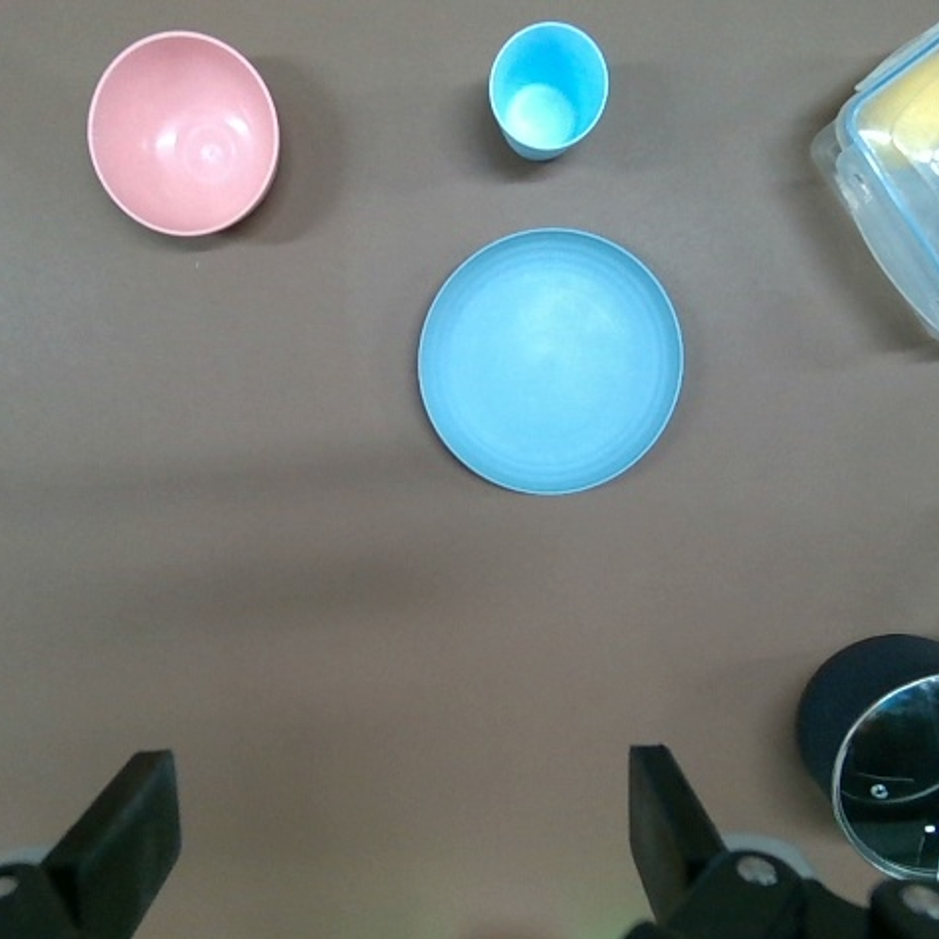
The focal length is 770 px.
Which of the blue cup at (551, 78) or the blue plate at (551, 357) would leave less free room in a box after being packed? the blue plate
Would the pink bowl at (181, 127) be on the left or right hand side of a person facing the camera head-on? right
